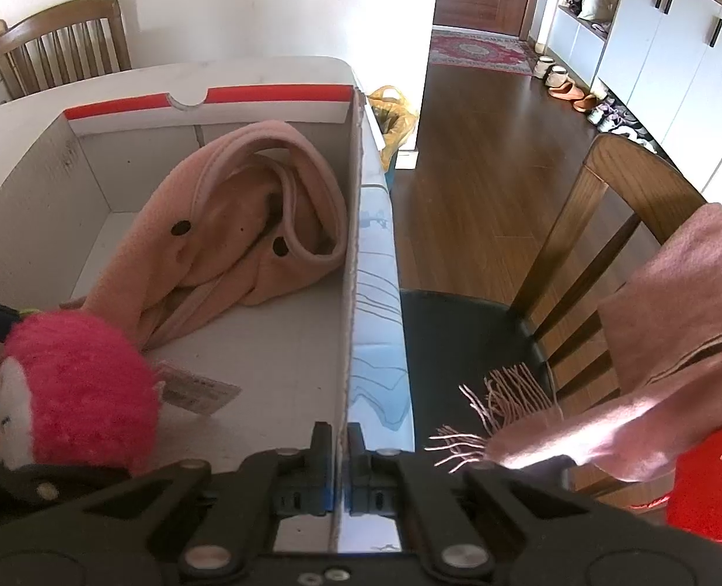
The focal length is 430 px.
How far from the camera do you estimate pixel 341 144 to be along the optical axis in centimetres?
26.7

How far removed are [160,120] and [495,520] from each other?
0.952ft

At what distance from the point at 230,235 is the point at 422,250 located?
44.14 inches

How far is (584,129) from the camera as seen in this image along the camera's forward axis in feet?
6.278

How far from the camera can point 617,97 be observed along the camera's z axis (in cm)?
183.6

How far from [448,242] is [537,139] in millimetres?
883

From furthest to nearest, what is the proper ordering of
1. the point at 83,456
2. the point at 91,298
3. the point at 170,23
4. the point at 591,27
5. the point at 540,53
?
the point at 540,53 > the point at 591,27 > the point at 170,23 > the point at 91,298 > the point at 83,456

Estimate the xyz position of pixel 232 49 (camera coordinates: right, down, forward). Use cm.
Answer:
(-36.5, -72.7, 110.2)

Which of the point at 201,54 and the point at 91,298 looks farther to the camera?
the point at 201,54

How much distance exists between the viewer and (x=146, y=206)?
0.208m

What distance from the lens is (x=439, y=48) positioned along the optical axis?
7.510 feet

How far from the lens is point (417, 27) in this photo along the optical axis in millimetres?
1098

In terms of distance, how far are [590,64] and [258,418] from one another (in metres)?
2.634

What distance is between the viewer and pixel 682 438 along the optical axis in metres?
0.302

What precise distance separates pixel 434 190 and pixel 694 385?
127.6 centimetres

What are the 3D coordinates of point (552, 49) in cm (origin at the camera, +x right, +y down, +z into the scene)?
(126.7, -162.3, 234.7)

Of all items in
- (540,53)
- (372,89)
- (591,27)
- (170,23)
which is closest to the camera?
(170,23)

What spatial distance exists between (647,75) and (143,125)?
220.3 cm

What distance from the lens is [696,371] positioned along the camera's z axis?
0.303 meters

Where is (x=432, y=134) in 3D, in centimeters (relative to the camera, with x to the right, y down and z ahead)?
(29.9, -66.3, 171.6)

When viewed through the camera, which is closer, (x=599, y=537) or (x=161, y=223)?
(x=599, y=537)

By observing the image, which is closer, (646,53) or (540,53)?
(646,53)

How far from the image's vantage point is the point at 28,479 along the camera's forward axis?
9.9 cm
